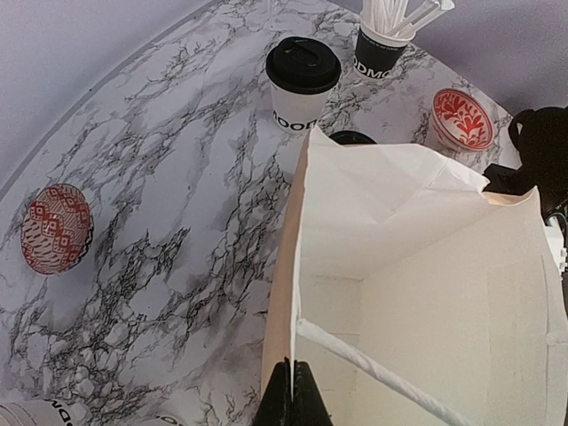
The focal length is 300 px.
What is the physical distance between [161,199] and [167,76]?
0.745 ft

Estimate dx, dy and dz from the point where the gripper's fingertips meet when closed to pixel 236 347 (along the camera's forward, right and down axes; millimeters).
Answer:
(227, -62, 94)

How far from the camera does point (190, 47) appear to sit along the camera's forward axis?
0.464 metres

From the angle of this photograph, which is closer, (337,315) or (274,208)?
(337,315)

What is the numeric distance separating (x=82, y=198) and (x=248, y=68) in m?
0.325

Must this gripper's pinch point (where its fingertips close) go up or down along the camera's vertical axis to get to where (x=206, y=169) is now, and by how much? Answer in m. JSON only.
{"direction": "up", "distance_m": 0.120}

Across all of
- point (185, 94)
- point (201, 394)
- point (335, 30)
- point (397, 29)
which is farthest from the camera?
point (335, 30)

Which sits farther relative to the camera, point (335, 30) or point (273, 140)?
point (335, 30)

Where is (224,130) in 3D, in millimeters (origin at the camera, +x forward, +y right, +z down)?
(409, -92, -126)

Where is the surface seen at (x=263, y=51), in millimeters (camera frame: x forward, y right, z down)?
(468, -46, -292)

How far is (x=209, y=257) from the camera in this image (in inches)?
13.81

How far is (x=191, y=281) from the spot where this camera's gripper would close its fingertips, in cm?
27.5

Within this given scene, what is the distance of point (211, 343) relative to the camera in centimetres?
31.9

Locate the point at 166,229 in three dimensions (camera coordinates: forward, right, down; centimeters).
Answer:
(35.8, -15.6, 1.3)

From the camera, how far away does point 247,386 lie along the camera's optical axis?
1.006 feet

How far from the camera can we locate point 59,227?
1.088ft

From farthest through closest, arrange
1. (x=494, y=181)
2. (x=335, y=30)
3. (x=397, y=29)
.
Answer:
(x=335, y=30), (x=397, y=29), (x=494, y=181)

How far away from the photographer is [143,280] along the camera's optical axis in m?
0.335

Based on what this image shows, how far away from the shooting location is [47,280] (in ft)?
1.047

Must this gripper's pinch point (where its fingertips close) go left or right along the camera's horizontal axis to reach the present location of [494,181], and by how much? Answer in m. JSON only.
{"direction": "right", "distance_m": 0.200}

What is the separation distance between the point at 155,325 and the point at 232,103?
0.328 m

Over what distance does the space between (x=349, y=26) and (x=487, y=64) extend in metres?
0.318

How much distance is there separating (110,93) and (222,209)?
1.004 feet

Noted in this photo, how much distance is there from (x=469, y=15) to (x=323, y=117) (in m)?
0.413

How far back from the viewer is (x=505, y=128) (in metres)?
0.468

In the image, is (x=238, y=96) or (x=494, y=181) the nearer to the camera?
(x=494, y=181)

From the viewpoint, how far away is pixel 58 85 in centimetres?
37.1
